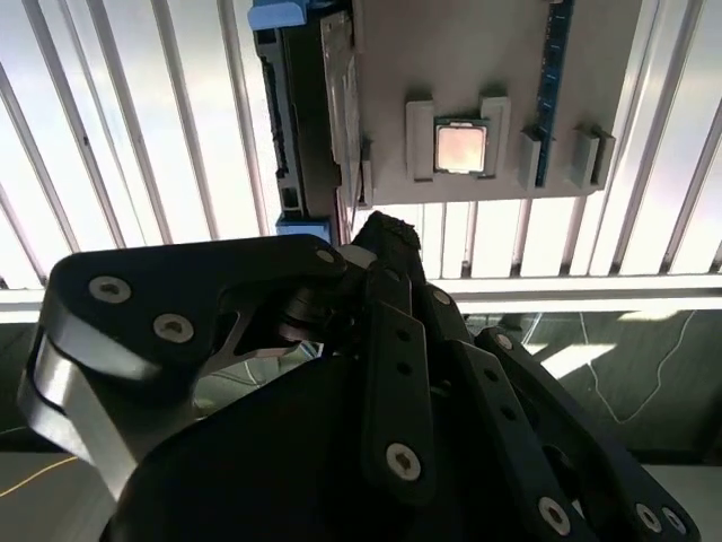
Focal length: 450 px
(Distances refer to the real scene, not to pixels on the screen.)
Calculate the distance from point x=458, y=299 to point x=142, y=202. Tell me briefly.
Answer:
About 0.265 meters, straight-line.
Need the camera-distance difference: point x=639, y=359 minus point x=452, y=134. Tell me briefly.
Answer:
About 1.207 meters further away.
which is nearer, point x=142, y=202 or point x=301, y=98
Tell me briefly.
Answer:
point x=301, y=98
Please tell me the depth of point x=447, y=229 as seen from the camera. Tell me briefly.
Answer:
Approximately 0.347 meters.
Please determine how far apart point x=447, y=229 and point x=641, y=253 are. Answer in a sentence.
Answer:
The distance is about 0.157 meters.
Compute the norm of the vector from point x=639, y=359 to point x=301, y=98. Tell me briefly.
Answer:
About 1.698 meters apart.
Is point x=458, y=299 less than 0.8 meters away from where the picture was taken? Write 1 for yes and 0 for no.
Answer:
1
what depth is point x=641, y=253 at
Answer in a sentence.
Answer:
I'd say 0.352 meters.
